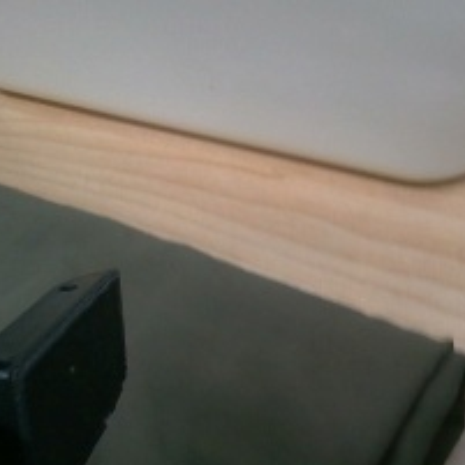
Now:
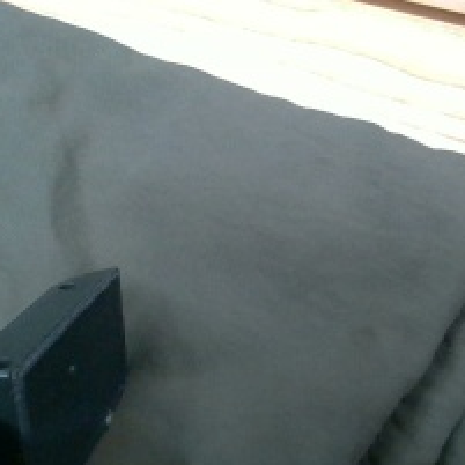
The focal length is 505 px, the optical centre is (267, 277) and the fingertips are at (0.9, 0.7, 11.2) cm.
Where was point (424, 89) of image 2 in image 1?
[369, 246]
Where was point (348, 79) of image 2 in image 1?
[306, 240]
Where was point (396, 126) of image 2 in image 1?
[345, 282]
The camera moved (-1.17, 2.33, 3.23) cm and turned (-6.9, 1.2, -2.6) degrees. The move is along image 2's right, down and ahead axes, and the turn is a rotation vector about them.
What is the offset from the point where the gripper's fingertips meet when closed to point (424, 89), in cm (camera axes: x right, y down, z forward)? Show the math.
Same point in image 1: (369, 246)
Lens distortion: small
With the camera's turn undone = (369, 246) rotated by (6.9, -1.2, 2.6) degrees = (362, 189)
Shift in y = 189 - 89 = 100 px
Pixels from centre = 189 - 277 = -88 px
Depth = (focal length * move down - pixels from centre * move ahead) / shift = (505 * 2.33 - (-88) * 3.23) / 100 = (1176.65 - (-284.24)) / 100 = 1460.89 / 100 = 14.6 cm
Right of the camera = (x - centre x) * depth / focal length = (424 - 267) * 14.6 / 505 = 4.5 cm
Down from the camera = (y - centre y) * depth / focal length = (89 - 277) * 14.6 / 505 = -5.4 cm
Offset = (right, down, depth) - fingertips = (4.5, -5.4, 14.6) - (0.9, 0.7, 11.2) = (3.6, -6.1, 3.4) cm
Would closing now pinch that exact spot? no
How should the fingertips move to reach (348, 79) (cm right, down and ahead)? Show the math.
Same point in image 1: (306, 240)
Lens distortion: small
With the camera's turn undone = (306, 240) rotated by (6.9, -1.2, 2.6) degrees = (299, 180)
Shift in y = 180 - 79 = 101 px
Pixels from centre = 180 - 277 = -97 px
Depth = (focal length * move down - pixels from centre * move ahead) / shift = (505 * 2.33 - (-97) * 3.23) / 101 = (1176.65 - (-313.31)) / 101 = 1489.96 / 101 = 14.8 cm
Right of the camera = (x - centre x) * depth / focal length = (348 - 267) * 14.8 / 505 = 2.4 cm
Down from the camera = (y - centre y) * depth / focal length = (79 - 277) * 14.8 / 505 = -5.8 cm
Offset = (right, down, depth) - fingertips = (2.4, -5.8, 14.8) - (0.9, 0.7, 11.2) = (1.5, -6.5, 3.6) cm
Would closing now pinch that exact spot? no
